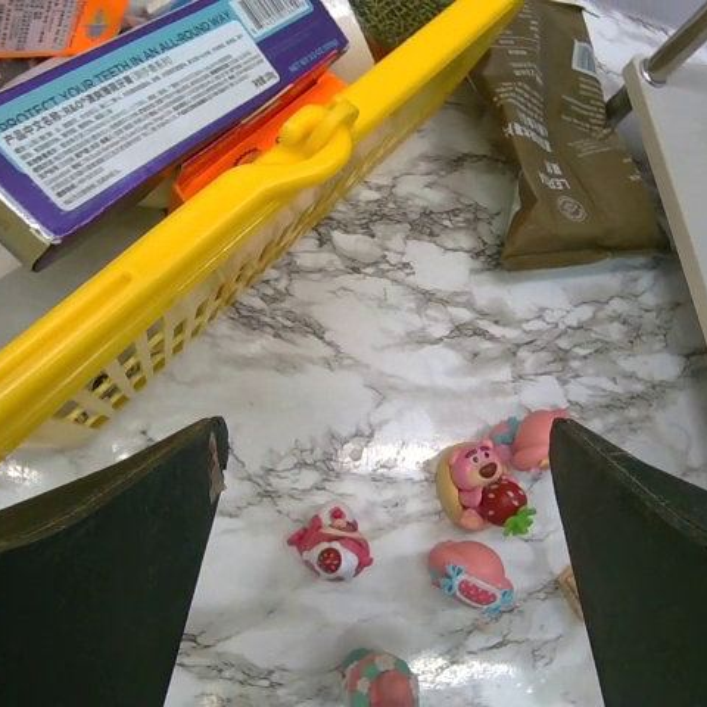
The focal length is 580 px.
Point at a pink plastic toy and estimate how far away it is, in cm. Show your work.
Position in the image: (333, 548)
Opposite edges: (309, 566), (357, 527)
Size in pixels = sqrt((357 - 309)^2 + (566 - 527)^2) = 62 px
Real size: about 3.7 cm
Depth = focal length * real size / size in pixels = 580 * 3.7 / 62 = 34.6 cm
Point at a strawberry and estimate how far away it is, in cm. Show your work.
Position in the image: (503, 507)
Opposite edges: (486, 486), (529, 529)
Size in pixels = sqrt((529 - 486)^2 + (529 - 486)^2) = 61 px
Real size: about 3.9 cm
Depth = focal length * real size / size in pixels = 580 * 3.9 / 61 = 37.1 cm
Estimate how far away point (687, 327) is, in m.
0.54
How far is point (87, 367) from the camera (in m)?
0.14
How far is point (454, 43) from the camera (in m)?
0.21
